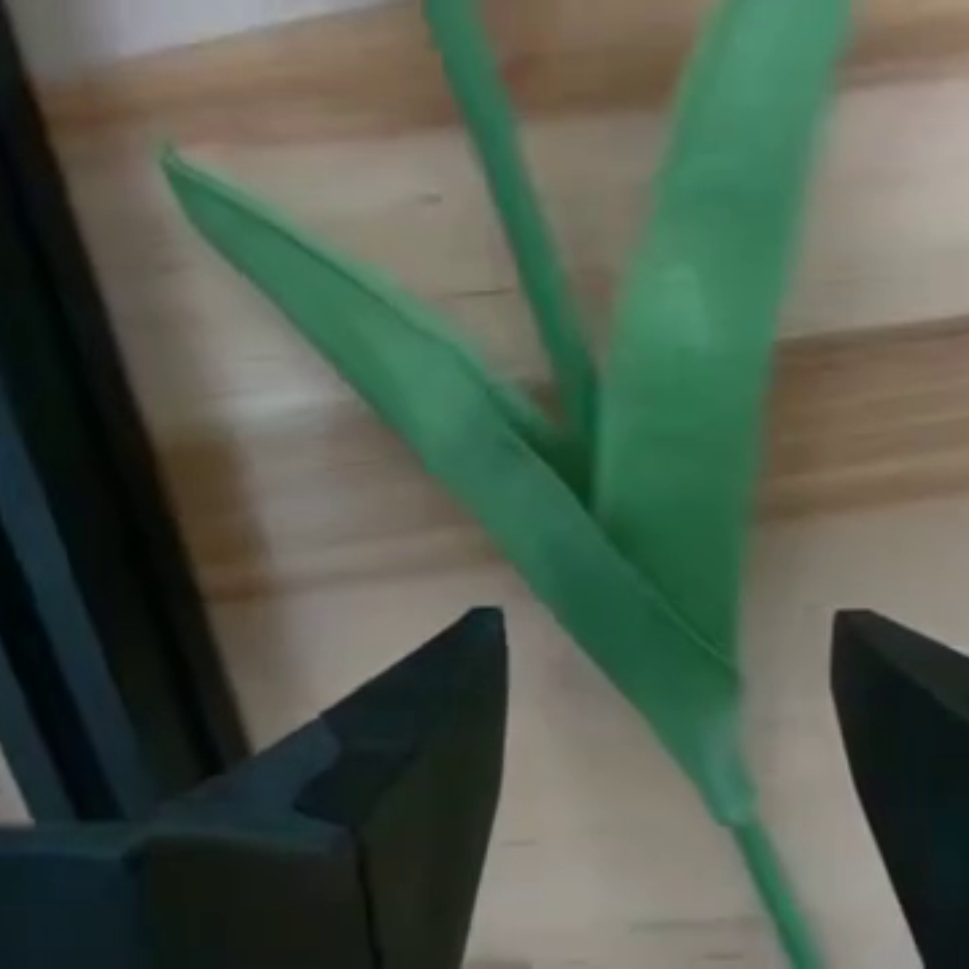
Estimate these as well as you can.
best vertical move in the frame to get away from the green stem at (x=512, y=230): down
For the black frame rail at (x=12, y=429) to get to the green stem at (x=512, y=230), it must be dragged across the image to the right.
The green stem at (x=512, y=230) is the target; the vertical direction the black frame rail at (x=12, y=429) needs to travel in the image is up.
